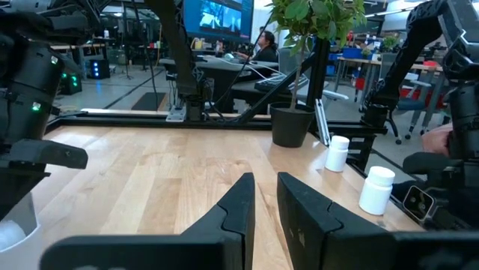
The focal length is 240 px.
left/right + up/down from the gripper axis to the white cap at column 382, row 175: 209 mm right, 128 mm down
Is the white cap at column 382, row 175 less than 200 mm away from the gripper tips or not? Nope
